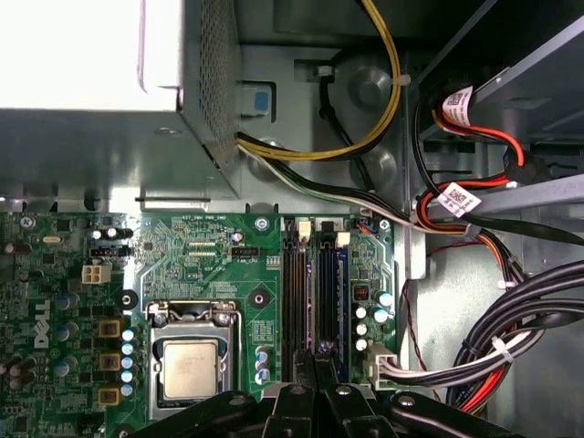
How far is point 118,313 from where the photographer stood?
20.3 centimetres

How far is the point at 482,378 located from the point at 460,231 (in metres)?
0.073

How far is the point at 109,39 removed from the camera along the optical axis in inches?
2.77

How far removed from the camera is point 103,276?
0.652ft

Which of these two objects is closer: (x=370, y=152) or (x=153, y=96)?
(x=153, y=96)

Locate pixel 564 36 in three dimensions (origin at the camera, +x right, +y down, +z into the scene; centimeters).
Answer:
(8.7, -5.9, 11.4)

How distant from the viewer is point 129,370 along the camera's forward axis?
0.653 ft

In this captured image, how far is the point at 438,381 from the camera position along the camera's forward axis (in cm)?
16.8

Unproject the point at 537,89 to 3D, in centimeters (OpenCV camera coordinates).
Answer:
(10.1, -5.5, 14.8)

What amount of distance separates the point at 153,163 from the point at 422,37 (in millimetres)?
179

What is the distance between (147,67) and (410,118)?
18.8 centimetres

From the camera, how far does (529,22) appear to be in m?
0.131

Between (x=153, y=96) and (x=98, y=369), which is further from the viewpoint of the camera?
(x=98, y=369)

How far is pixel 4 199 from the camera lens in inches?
8.04

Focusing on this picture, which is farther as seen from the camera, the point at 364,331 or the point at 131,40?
the point at 364,331

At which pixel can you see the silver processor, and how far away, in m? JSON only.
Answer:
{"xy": [191, 370], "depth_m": 0.199}

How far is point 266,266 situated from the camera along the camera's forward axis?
210mm

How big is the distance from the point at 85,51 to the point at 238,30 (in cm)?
16.3
